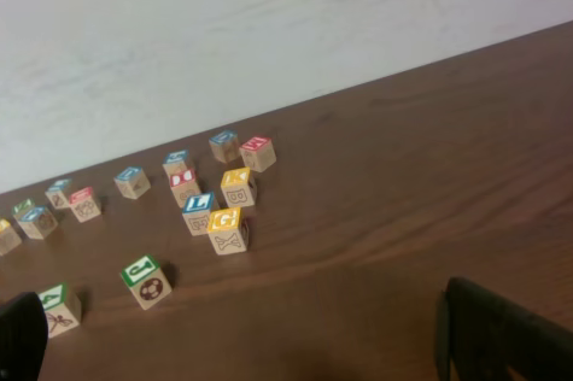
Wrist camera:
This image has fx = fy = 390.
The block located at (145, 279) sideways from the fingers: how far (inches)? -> left by 3 inches
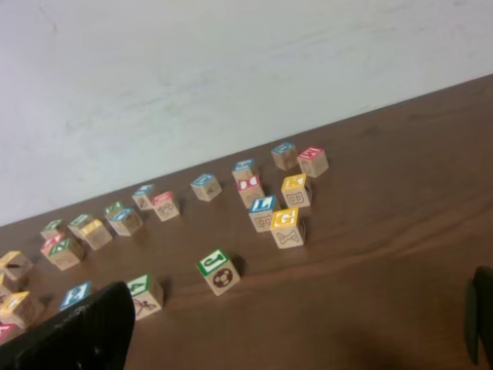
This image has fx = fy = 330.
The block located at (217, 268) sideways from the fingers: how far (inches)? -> left by 3 inches
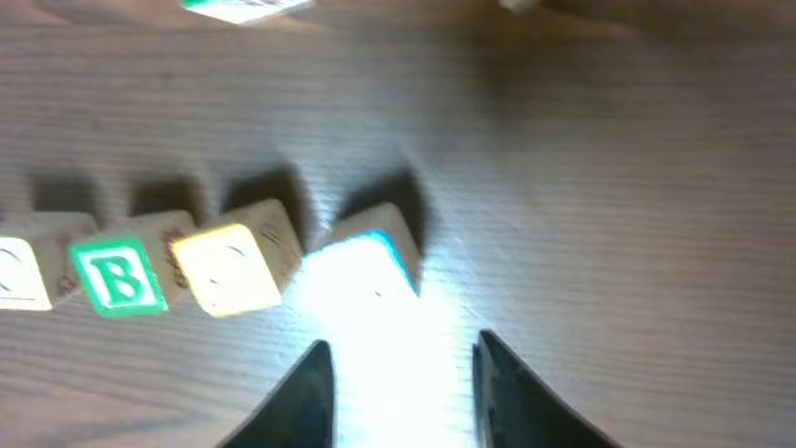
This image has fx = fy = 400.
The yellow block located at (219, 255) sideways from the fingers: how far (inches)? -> left by 2 inches
